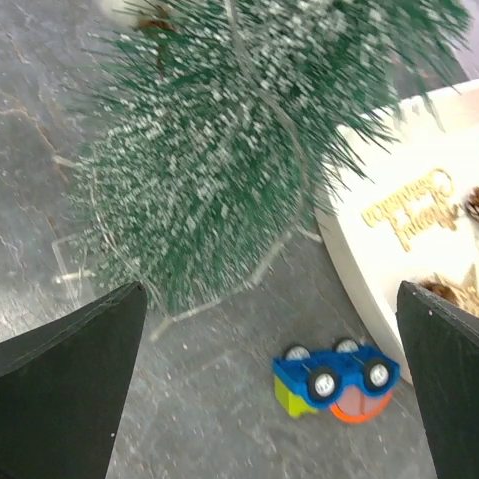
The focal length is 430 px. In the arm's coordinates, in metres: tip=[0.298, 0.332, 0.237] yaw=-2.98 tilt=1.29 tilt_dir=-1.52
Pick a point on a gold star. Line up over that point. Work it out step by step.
Gold star: pixel (468, 295)
Going straight down, the gripper lands at: (179, 361)
Gap right in the image ~ 0.296 m
Gap up in the image ~ 0.076 m
Image right, in the arm's axes = (cos(yaw), sin(yaw)) = (cos(-2.98), sin(-2.98)) = (-0.987, -0.161)
Image up, in the arm's axes = (-sin(yaw), cos(yaw)) = (0.161, -0.987)
Move = gap right * image right + gap up * image up = 0.296 * (-0.987, -0.161) + 0.076 * (0.161, -0.987) = (-0.280, -0.123) m
Goal = tip + move = (0.298, 0.332) + (-0.280, -0.123) = (0.018, 0.209) m
Length of the move = sqrt((-0.280)**2 + (-0.123)**2) = 0.306 m
Already lined up (within 0.02 m)? 0.306 >= 0.02, so no
